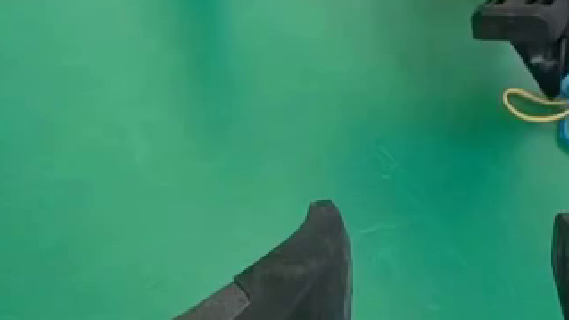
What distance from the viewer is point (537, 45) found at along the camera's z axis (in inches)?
15.17

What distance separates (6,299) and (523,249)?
0.901 feet

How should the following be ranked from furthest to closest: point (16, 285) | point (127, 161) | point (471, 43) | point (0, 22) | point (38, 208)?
point (471, 43)
point (0, 22)
point (127, 161)
point (38, 208)
point (16, 285)

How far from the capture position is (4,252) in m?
0.302

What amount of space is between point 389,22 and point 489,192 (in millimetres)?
175

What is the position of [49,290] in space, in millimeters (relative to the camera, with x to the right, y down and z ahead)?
(-104, 59, 293)

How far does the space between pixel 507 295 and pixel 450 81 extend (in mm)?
179

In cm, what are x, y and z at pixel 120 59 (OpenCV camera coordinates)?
(-10.1, -6.4, 39.2)

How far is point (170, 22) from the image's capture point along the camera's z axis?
1.385 feet

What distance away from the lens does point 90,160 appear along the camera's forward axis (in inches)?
13.43

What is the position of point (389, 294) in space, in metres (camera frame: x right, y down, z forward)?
(0.058, 0.073, 0.313)

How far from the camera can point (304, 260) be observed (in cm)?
8.2

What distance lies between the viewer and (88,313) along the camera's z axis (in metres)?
0.288

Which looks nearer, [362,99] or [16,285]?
[16,285]

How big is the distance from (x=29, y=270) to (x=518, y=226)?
271 millimetres

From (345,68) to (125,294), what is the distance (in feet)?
0.706

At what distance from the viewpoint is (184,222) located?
324 mm

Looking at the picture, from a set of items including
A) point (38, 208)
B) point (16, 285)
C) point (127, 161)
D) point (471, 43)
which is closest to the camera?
point (16, 285)

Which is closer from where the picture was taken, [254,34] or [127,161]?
[127,161]

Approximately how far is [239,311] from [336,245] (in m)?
0.024

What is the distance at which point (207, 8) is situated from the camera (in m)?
0.438

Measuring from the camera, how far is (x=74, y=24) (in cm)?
40.5

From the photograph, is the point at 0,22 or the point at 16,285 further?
the point at 0,22
